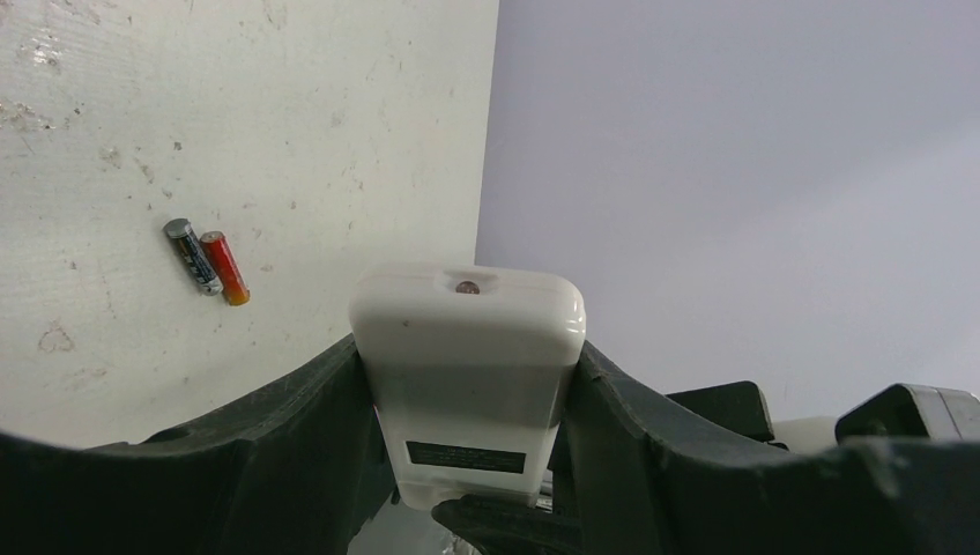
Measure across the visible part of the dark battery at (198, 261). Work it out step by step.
Real size ≈ 4.2 cm
Edges: (172, 220), (218, 293)
Size in the image = sqrt((218 - 172)^2 + (293 - 220)^2) = 86 px
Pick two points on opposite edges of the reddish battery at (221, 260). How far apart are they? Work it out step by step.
Real size ≈ 4.3 cm
Edges: (209, 231), (241, 304)
Size in the image = sqrt((241 - 209)^2 + (304 - 231)^2) = 80 px
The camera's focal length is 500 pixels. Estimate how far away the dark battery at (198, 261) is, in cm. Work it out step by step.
Depth = focal length * real size / size in the image = 500 * 4.2 / 86 = 24.4 cm
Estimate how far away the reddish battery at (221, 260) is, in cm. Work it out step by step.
Depth = focal length * real size / size in the image = 500 * 4.3 / 80 = 26.9 cm
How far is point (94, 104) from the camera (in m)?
0.187
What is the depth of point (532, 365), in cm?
11.8
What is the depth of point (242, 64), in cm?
25.6
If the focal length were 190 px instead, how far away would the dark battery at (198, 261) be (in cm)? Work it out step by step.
Depth = focal length * real size / size in the image = 190 * 4.2 / 86 = 9.3 cm
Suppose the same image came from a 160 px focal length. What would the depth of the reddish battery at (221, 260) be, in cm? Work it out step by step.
Depth = focal length * real size / size in the image = 160 * 4.3 / 80 = 8.6 cm
